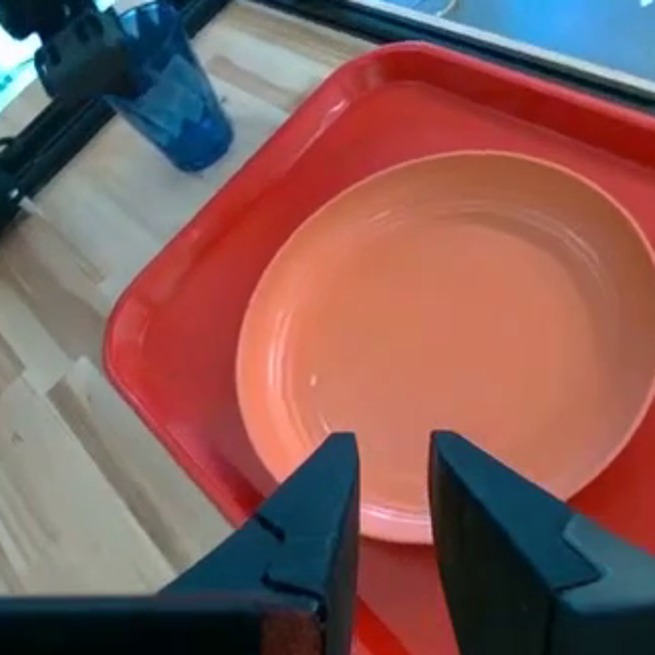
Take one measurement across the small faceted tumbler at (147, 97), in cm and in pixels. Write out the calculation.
Physical span ≈ 7.5 cm
Opposite edges: (118, 112), (202, 72)
Span in pixels = √((202 - 118)² + (112 - 72)²) = 93 px
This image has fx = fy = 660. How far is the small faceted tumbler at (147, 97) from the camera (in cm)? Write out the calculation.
Depth = focal length × physical span / span in pixels = 660 × 7.5 / 93 = 53.2 cm
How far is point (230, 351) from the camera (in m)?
0.471
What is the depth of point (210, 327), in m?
0.488
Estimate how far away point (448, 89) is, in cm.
50.8
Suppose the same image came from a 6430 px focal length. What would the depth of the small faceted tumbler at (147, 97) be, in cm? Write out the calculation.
Depth = focal length × physical span / span in pixels = 6430 × 7.5 / 93 = 518.5 cm
